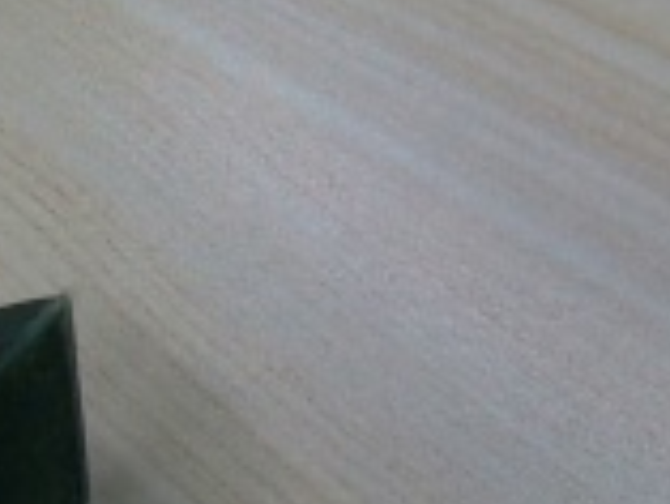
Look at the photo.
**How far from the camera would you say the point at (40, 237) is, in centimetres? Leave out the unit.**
11.8

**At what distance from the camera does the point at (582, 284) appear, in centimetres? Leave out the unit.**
10.8

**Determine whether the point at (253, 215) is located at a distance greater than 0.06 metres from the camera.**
yes

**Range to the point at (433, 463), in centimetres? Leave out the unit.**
10.0

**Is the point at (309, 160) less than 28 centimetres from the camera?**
yes

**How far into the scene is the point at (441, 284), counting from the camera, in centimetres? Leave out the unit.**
11.0

